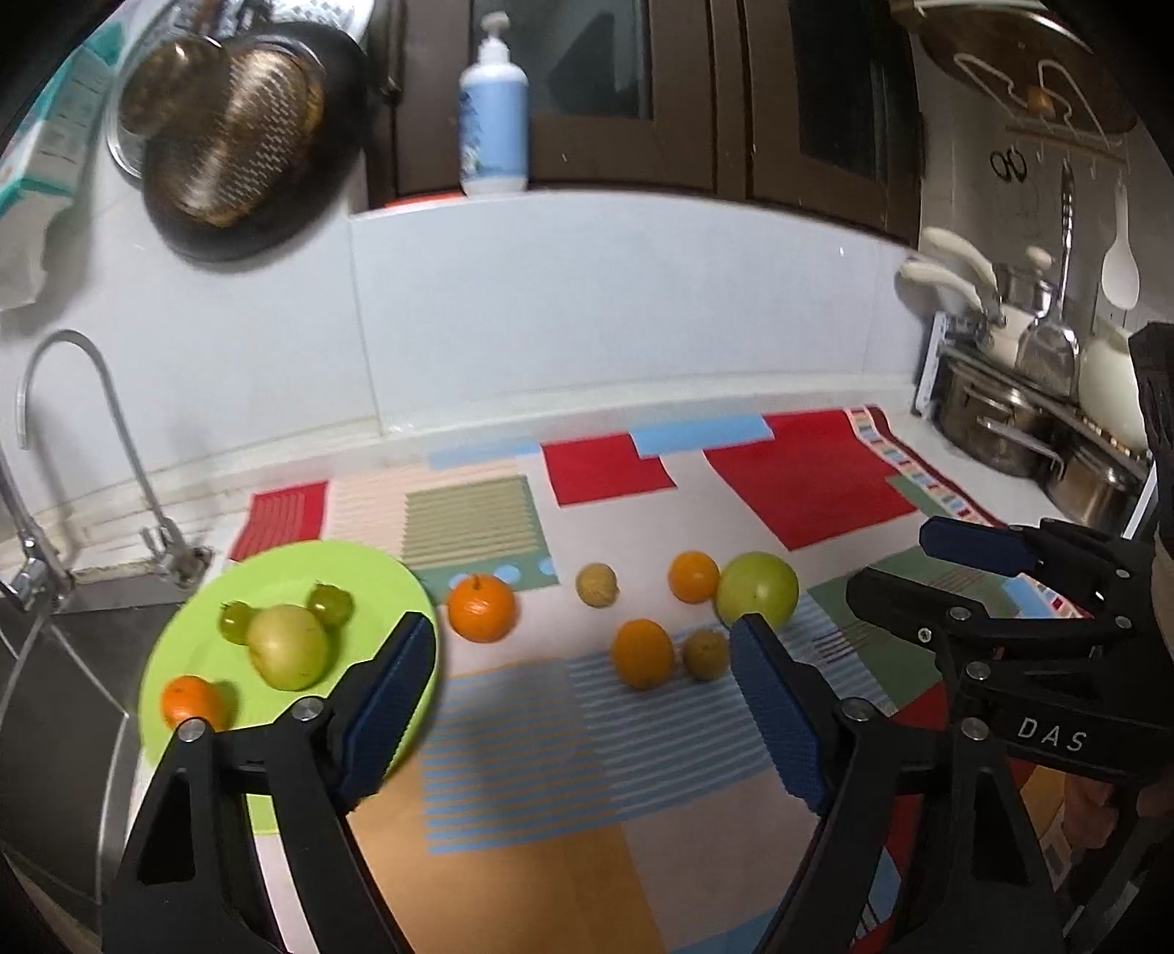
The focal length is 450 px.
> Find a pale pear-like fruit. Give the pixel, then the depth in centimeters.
(288, 647), 19 cm
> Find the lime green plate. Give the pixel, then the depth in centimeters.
(220, 587), 25 cm
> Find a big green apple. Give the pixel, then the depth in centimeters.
(756, 591), 23 cm
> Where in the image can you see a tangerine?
(481, 607)
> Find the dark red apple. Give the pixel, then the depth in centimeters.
I don't see any dark red apple in this image.
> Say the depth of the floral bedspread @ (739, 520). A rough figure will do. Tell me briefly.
I can't answer that: there isn't a floral bedspread in the photo.
